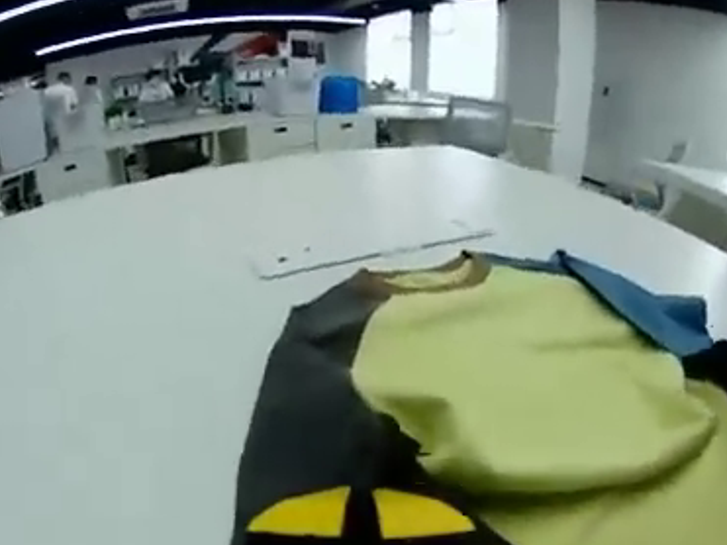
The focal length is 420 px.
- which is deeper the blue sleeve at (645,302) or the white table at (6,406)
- I think the blue sleeve.
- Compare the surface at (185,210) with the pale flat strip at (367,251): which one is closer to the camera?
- The pale flat strip at (367,251), I think.
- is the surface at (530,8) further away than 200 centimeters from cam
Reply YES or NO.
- YES.
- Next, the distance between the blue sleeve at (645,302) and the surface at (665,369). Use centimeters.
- About 9.3 centimeters.
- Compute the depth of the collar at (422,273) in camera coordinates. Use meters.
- About 0.386 meters.
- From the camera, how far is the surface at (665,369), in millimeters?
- It's about 252 millimeters away.
